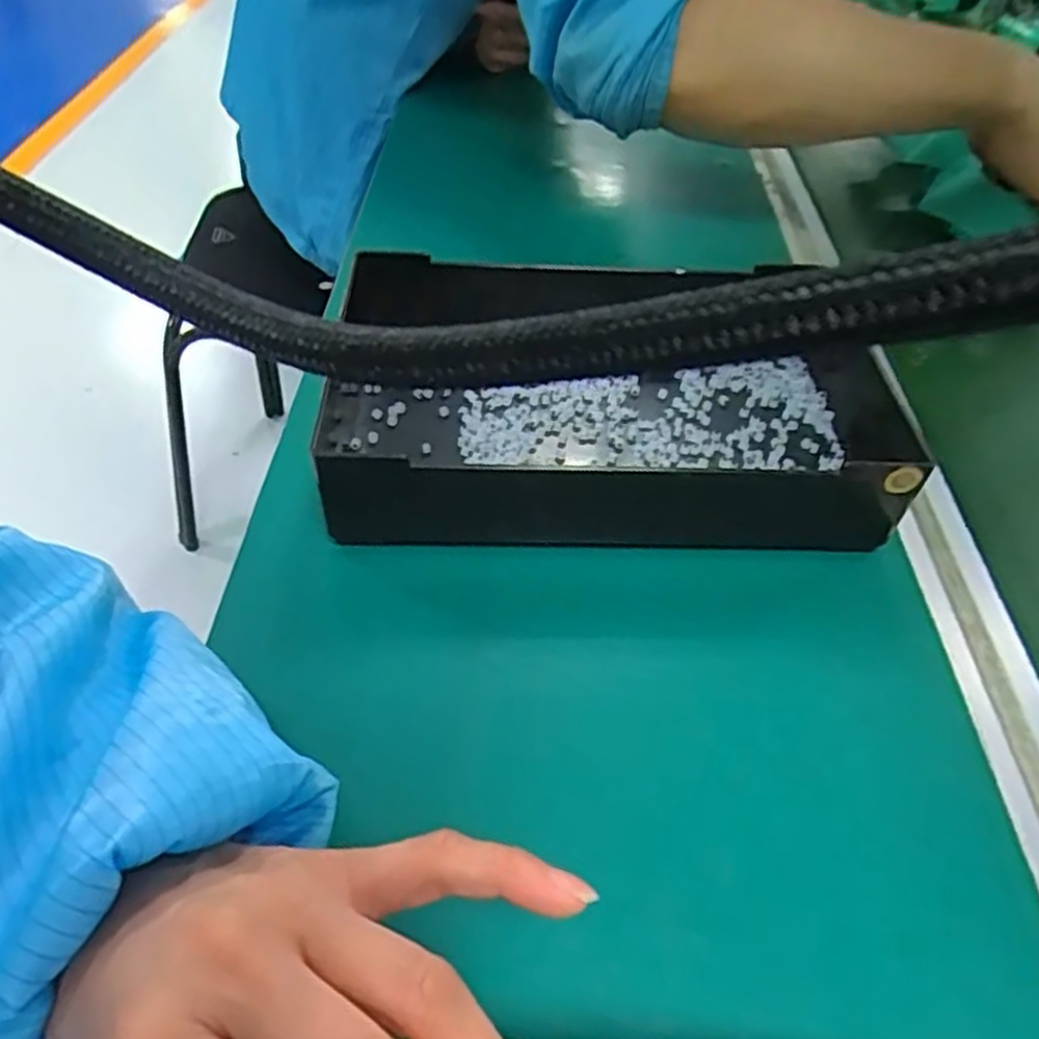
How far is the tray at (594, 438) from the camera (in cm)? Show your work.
Endpoints: (311, 446), (927, 454)
Real size ≈ 30.2 cm
Size in the image = sqrt((927 - 311)^2 + (454 - 446)^2) = 616 px
Focal length ≈ 790 px
Distance from the camera = focal length * real size / size in the image = 790 * 30.2 / 616 = 38.7 cm
